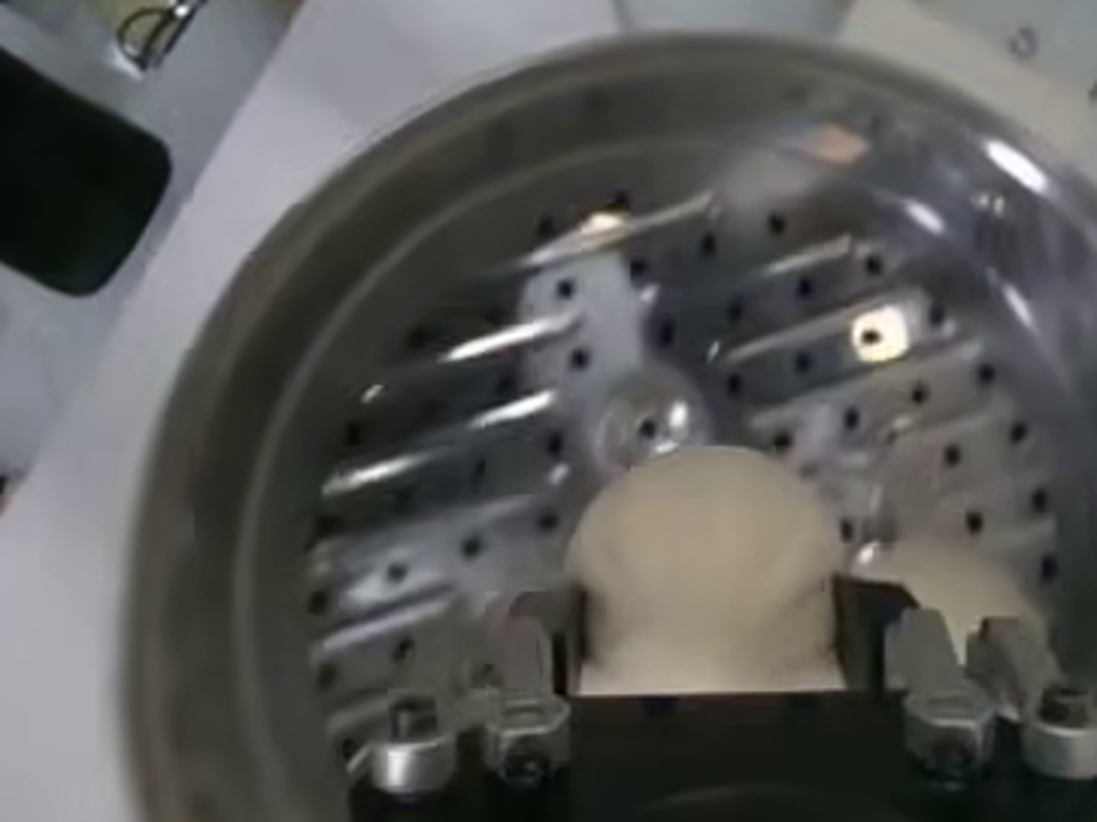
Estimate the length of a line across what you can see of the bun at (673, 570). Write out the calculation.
Actual span ~ 6.1 cm
Endpoints: (571, 570), (840, 570)
Apparent span = 840 - 571 = 269 px
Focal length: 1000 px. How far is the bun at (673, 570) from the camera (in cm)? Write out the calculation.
Distance = focal length * actual span / apparent span = 1000 * 6.1 / 269 = 22.7 cm
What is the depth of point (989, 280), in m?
0.334
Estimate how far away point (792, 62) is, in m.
0.280
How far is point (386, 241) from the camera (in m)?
0.298
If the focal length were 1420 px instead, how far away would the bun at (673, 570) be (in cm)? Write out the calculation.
Distance = focal length * actual span / apparent span = 1420 * 6.1 / 269 = 32.2 cm
